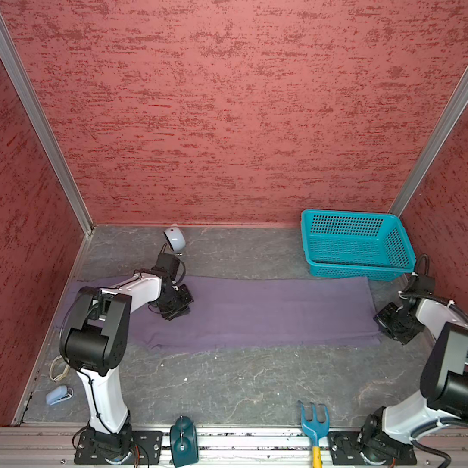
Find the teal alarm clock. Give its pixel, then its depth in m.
(183, 437), 0.702 m
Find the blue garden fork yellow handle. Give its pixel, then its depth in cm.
(316, 429), 76.5 cm
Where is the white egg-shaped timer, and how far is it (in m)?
(174, 235), 1.095 m
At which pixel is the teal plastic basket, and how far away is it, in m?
(369, 246), 1.179 m
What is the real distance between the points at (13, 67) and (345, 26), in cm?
83.9
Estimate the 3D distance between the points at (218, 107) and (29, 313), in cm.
80.8
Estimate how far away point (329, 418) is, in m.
0.791
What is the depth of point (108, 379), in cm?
56.5
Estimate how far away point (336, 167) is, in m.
1.062
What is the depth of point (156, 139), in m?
0.979
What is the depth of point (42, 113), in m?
0.911
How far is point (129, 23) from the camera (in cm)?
74.5
